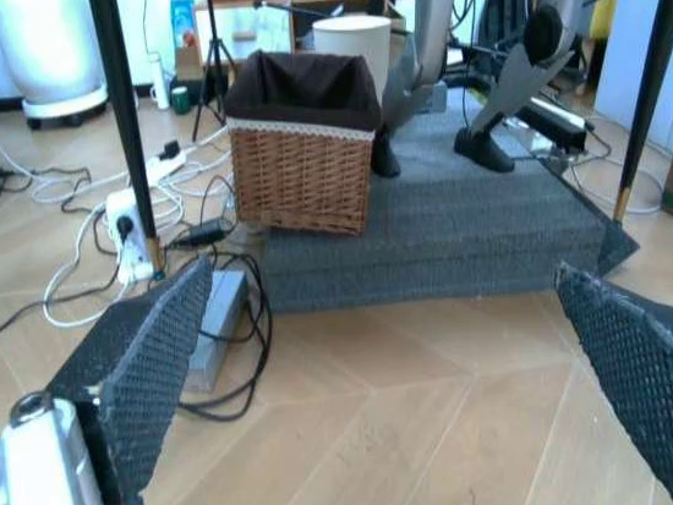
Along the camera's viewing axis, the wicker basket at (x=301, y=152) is 0.82 metres out.
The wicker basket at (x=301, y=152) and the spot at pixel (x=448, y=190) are 0.43 metres apart.
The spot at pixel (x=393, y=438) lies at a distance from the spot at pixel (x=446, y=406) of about 0.11 metres.
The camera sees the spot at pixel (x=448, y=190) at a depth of 1.04 metres.
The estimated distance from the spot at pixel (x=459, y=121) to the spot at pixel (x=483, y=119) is 0.30 metres.
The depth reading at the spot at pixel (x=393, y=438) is 0.67 metres.
